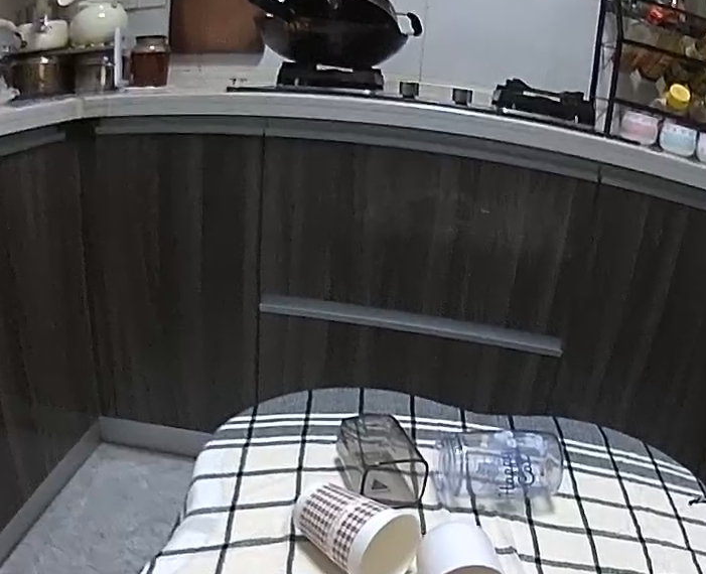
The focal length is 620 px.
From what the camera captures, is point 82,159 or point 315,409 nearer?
point 315,409

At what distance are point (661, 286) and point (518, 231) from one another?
294mm

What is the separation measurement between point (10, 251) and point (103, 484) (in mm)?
595

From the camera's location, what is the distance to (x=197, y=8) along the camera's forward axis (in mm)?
1546

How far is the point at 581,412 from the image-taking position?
1174mm

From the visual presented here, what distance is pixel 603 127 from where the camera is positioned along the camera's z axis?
130.3 centimetres

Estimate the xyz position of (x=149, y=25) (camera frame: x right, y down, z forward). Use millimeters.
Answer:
(-547, -764, 1577)

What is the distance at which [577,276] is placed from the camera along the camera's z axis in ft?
3.583

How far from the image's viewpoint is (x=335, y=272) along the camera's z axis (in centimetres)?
116.2

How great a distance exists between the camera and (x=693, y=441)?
1.145 meters

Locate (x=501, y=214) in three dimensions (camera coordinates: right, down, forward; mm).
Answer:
(260, -134, 1079)

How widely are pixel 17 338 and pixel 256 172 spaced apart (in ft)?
1.723

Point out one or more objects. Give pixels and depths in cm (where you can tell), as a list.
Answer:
- white cup (459,560): 41.8 cm
- clear jar (496,468)
- dark clear container (382,459)
- patterned paper cup (354,523): 45.3 cm

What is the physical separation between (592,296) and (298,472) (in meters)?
0.727

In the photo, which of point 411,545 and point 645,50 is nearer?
point 411,545

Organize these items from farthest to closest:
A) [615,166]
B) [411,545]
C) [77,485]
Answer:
[77,485] → [615,166] → [411,545]

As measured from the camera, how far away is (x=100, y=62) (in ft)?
4.809

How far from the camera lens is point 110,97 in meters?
1.086
